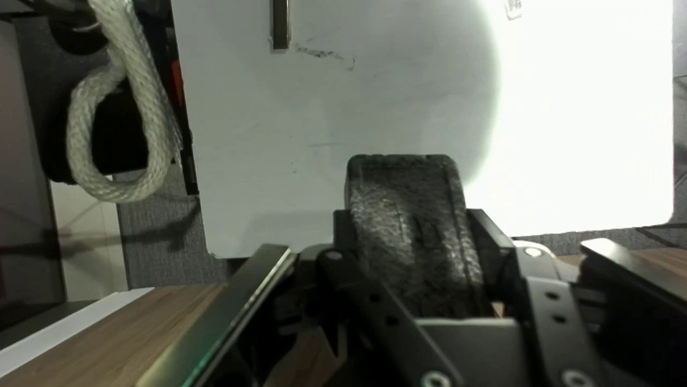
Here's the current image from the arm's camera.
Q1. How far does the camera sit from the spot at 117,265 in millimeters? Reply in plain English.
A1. It's about 1281 millimetres away.

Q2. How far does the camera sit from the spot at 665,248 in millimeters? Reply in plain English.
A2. It's about 1041 millimetres away.

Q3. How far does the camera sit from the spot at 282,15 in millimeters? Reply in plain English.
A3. It's about 252 millimetres away.

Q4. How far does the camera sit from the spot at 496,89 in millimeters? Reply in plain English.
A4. It's about 242 millimetres away.

